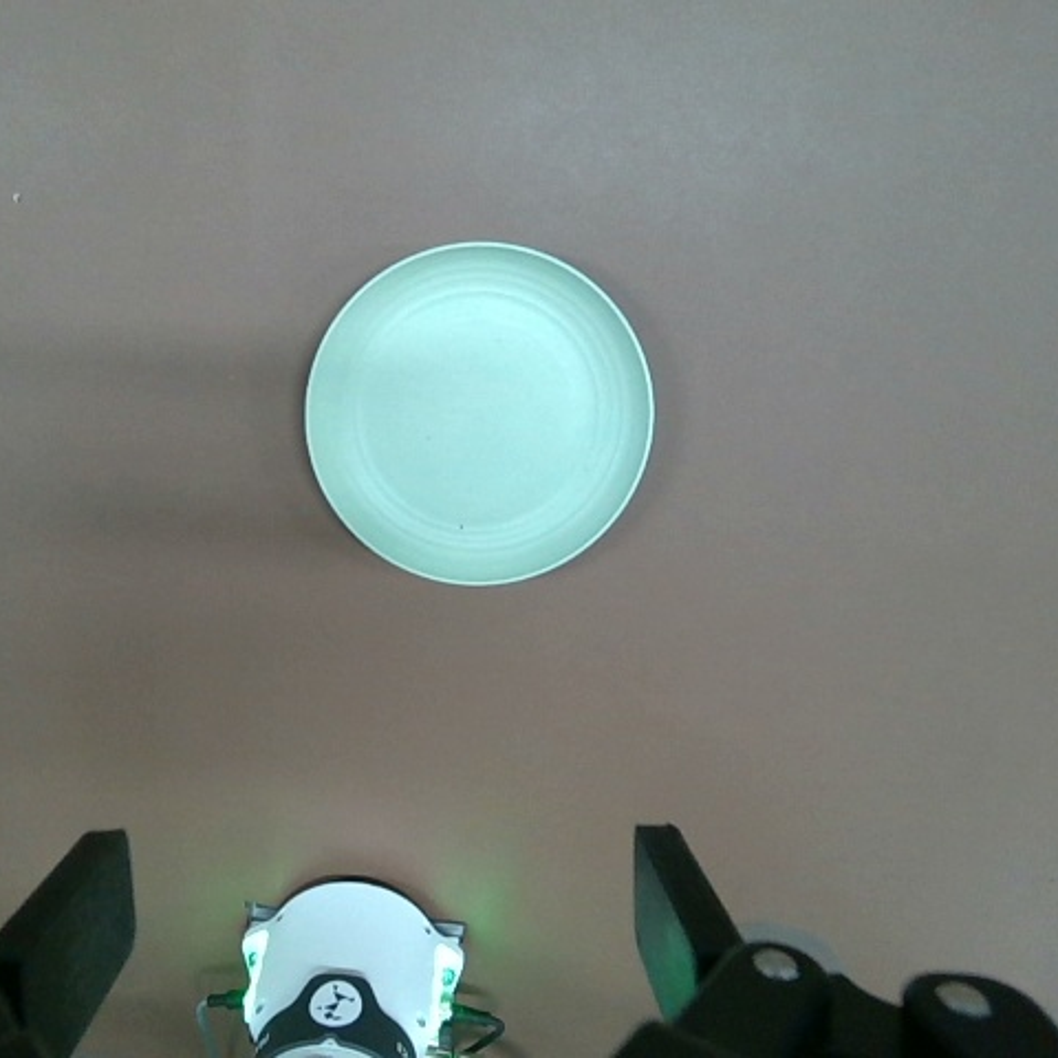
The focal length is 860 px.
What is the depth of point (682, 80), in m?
0.50
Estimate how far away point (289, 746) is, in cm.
66.9
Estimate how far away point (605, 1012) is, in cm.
75.0
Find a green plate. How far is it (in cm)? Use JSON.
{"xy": [481, 402], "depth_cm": 56.7}
